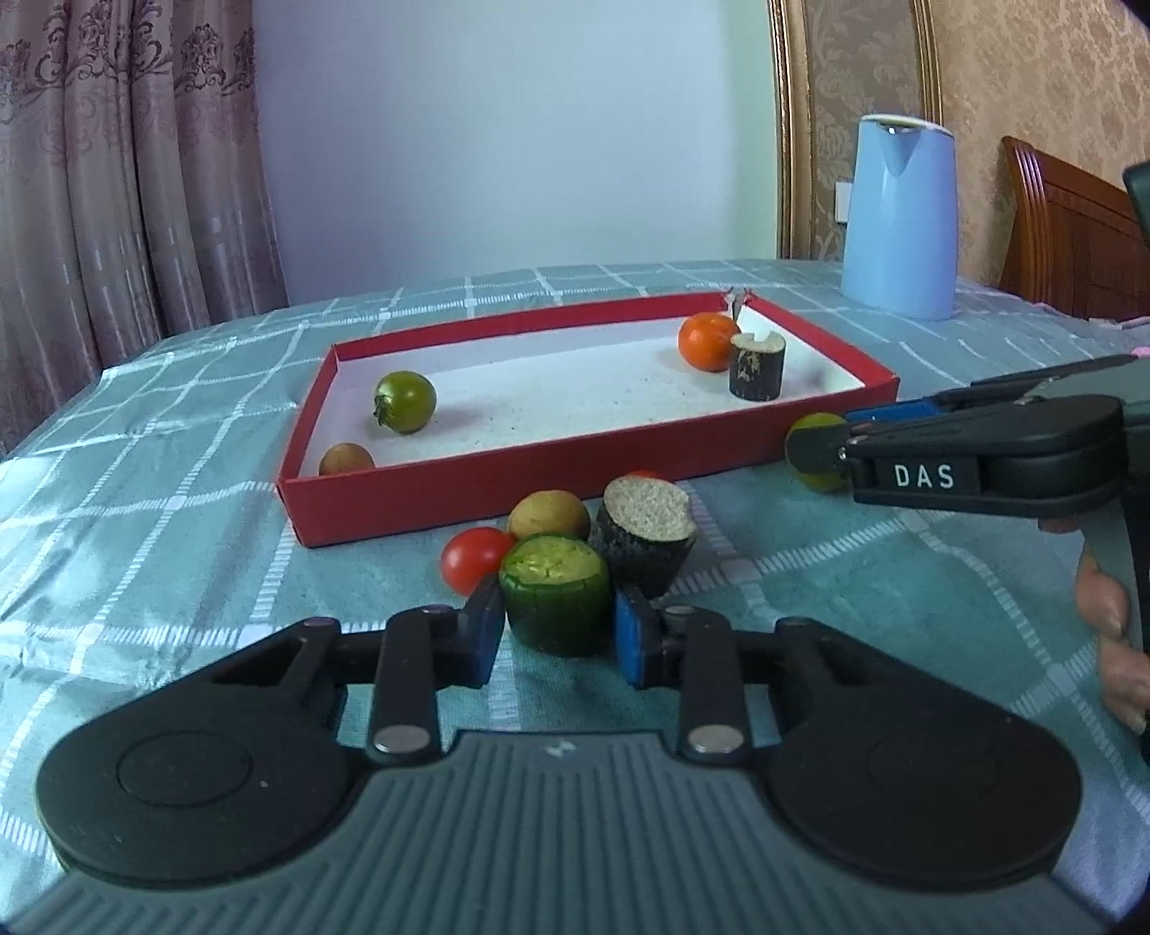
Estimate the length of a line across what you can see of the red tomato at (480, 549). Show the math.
True span ~ 2.8 cm
Endpoints: (443, 579), (505, 530)
Apparent span = sqrt((505 - 443)**2 + (579 - 530)**2) = 79 px
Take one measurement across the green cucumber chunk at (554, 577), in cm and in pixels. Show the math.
True span ~ 3.6 cm
Endpoints: (554, 534), (554, 655)
Apparent span = 655 - 534 = 121 px
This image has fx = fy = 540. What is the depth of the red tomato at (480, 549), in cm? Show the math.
Depth = focal length * true span / apparent span = 540 * 2.8 / 79 = 19.1 cm
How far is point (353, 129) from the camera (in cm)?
105.4
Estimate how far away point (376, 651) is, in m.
0.09
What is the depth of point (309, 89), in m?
0.99
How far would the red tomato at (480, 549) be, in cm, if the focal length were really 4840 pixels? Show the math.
Depth = focal length * true span / apparent span = 4840 * 2.8 / 79 = 171.5 cm
